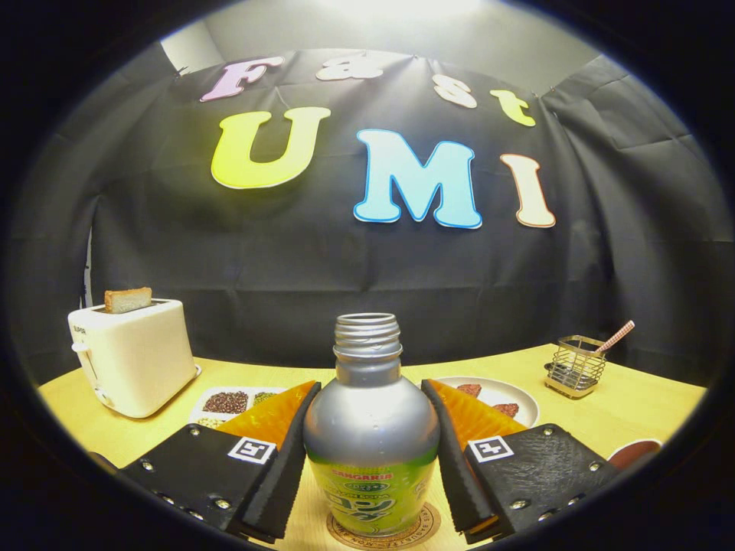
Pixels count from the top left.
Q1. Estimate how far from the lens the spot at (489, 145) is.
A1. The camera is 622 millimetres from the spot at (489, 145).

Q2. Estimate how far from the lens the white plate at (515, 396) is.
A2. The camera is 279 millimetres from the white plate at (515, 396).

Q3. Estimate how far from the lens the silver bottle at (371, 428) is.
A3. The camera is 79 millimetres from the silver bottle at (371, 428).

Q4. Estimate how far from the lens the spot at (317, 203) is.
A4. The camera is 533 millimetres from the spot at (317, 203).

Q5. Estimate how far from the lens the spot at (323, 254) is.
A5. The camera is 535 millimetres from the spot at (323, 254).

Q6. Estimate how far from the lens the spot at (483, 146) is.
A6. The camera is 617 millimetres from the spot at (483, 146).

